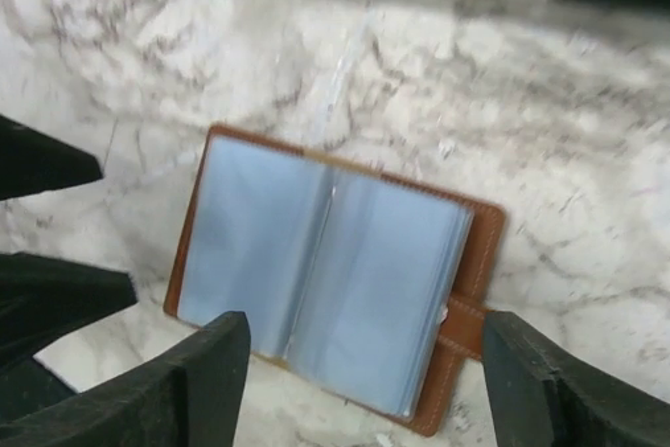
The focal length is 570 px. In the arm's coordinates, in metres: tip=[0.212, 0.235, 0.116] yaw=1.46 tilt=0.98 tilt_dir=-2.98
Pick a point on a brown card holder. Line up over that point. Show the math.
Brown card holder: pixel (460, 331)
Spot straight below the gripper: (460, 307)
Offset right in the picture ≈ 0.000 m
Offset up in the picture ≈ -0.009 m
Picture right, in the arm's axes = (cos(yaw), sin(yaw)) = (cos(1.46), sin(1.46)) = (0.111, 0.994)
Picture up, in the arm's axes = (-sin(yaw), cos(yaw)) = (-0.994, 0.111)
Move = offset right * picture right + offset up * picture up = 0.000 * (0.111, 0.994) + (-0.009) * (-0.994, 0.111) = (0.009, -0.001) m
Target = tip + move = (0.212, 0.235) + (0.009, -0.001) = (0.221, 0.234) m
Length of the move = sqrt(0.009^2 + (-0.001)^2) = 0.009 m
Lined up before moving (within 0.02 m)? 0.009 < 0.02, so yes
